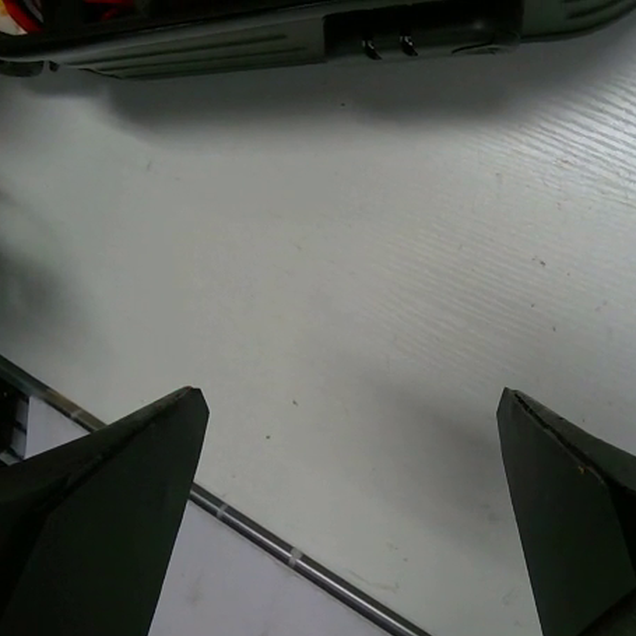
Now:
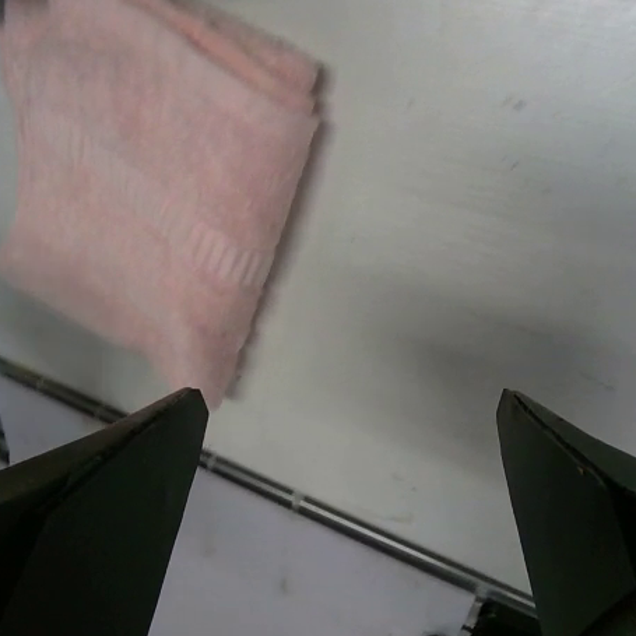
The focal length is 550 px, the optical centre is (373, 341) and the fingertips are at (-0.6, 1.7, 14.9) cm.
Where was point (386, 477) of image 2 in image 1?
[380, 544]
